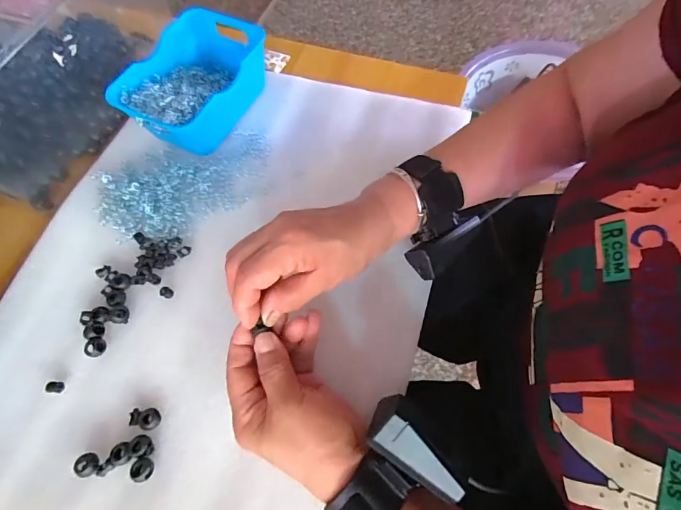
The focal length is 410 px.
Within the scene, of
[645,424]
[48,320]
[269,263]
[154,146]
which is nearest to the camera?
[645,424]

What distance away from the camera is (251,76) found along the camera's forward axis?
1.420ft

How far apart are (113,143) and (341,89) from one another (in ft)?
0.854

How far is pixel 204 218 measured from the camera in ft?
1.365

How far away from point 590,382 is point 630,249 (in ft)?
0.221

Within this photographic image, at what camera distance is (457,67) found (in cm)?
115.5

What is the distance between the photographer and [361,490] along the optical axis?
0.270m

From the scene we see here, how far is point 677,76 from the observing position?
8.49 inches

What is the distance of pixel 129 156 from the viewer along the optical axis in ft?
1.494

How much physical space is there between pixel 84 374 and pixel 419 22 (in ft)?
4.132

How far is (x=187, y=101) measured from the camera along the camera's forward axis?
1.338 feet

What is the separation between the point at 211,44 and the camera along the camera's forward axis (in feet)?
1.521

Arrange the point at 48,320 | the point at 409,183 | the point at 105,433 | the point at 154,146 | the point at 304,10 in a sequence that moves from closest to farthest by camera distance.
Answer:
the point at 409,183 → the point at 105,433 → the point at 48,320 → the point at 154,146 → the point at 304,10

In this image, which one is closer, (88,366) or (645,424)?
(645,424)

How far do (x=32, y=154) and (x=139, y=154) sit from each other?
4.31 inches

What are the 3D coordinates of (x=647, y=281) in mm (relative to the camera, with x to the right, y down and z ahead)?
(143, 12, 183)

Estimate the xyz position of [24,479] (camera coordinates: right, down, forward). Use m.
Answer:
(-0.230, 0.163, 0.339)

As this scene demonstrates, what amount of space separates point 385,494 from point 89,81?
1.701 feet

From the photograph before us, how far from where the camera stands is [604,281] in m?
0.202

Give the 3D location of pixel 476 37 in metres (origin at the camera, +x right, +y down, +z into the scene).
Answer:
(0.413, -0.658, 1.164)

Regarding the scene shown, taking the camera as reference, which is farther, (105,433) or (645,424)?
(105,433)

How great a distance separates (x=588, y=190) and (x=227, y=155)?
1.139 ft

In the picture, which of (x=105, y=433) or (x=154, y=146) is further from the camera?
(x=154, y=146)
